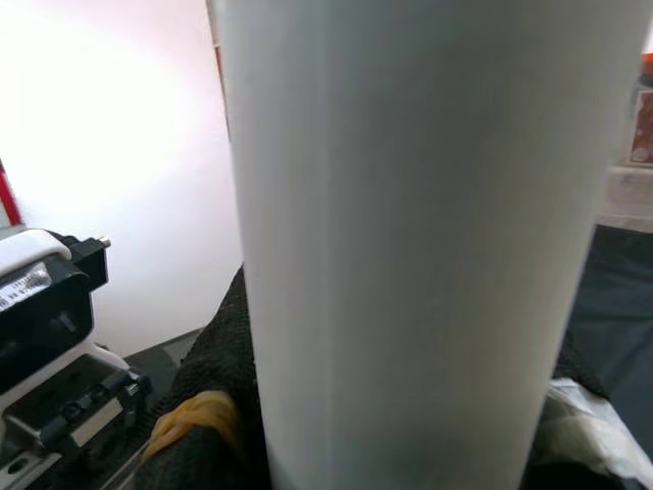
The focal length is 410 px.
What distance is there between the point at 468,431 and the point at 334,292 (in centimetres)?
3.0

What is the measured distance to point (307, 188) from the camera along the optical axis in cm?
4.9

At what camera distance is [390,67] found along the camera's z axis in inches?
1.60

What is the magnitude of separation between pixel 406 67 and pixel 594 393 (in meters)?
0.06

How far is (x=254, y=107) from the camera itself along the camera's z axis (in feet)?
0.17

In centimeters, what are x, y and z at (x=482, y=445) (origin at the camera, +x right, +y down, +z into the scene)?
(2.3, 3.0, 6.0)

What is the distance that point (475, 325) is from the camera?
2.03 inches

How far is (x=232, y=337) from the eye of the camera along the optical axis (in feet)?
0.22

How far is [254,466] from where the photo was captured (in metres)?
0.06

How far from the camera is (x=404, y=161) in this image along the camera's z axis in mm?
44

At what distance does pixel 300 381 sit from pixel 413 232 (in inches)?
1.12

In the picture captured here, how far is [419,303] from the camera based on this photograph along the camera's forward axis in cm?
5.0

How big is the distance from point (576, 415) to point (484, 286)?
0.03 m

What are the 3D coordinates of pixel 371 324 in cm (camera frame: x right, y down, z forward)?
(0.6, 1.1, 5.2)

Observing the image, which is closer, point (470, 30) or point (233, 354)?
point (470, 30)

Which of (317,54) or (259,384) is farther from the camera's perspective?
(259,384)

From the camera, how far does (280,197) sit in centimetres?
5.2

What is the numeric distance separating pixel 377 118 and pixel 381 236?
1.3 centimetres

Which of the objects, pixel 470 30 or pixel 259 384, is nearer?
pixel 470 30

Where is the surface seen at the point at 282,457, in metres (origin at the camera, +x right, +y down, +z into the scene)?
(-0.007, 0.033, 0.062)

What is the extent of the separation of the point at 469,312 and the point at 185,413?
1.72 inches
